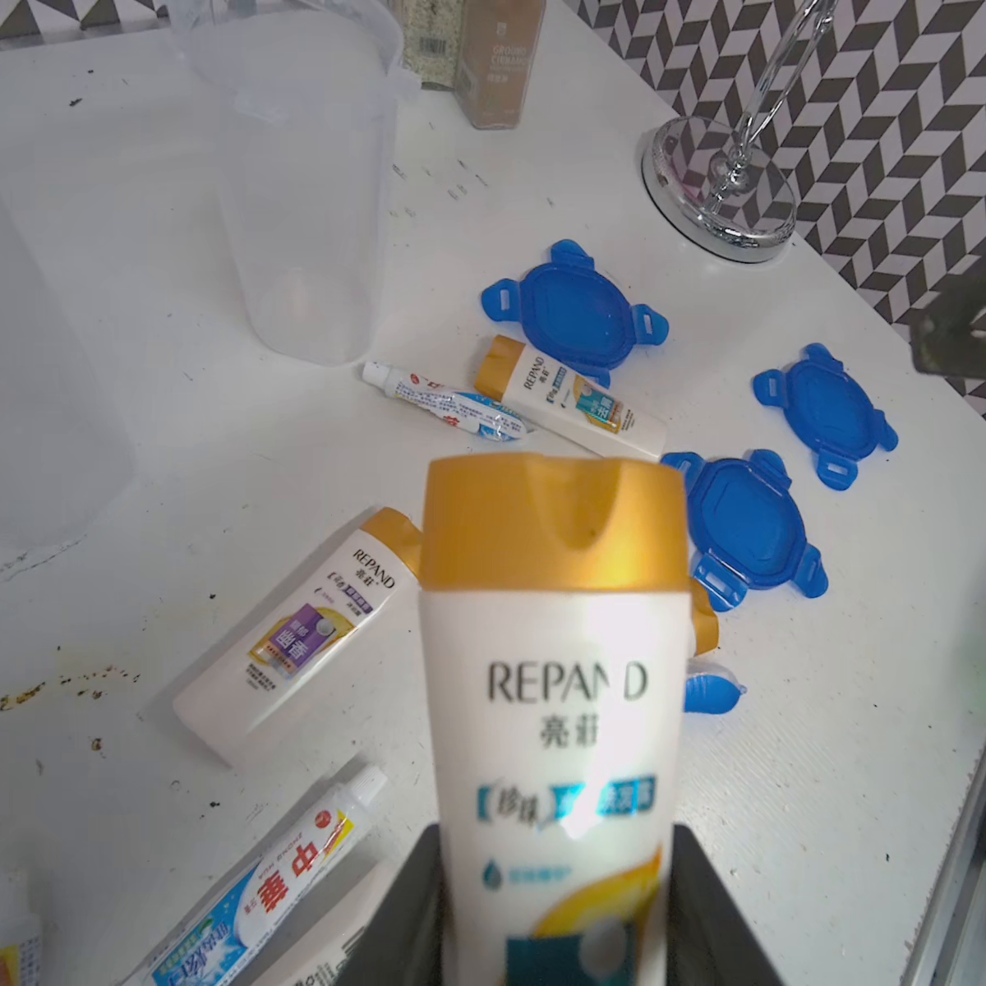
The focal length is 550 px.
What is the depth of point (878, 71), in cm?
48.4
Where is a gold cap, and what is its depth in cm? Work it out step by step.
Position in the image: (507, 351)
Endpoints: (485, 396), (510, 339)
Apparent size = sqrt((510 - 485)**2 + (396 - 339)**2) = 62 px
Actual size ~ 3.7 cm
Depth = focal length * actual size / apparent size = 550 * 3.7 / 62 = 32.8 cm
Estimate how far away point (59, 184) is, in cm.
31.2
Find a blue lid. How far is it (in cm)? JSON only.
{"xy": [830, 412], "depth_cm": 42.7}
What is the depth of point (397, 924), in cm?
7.1
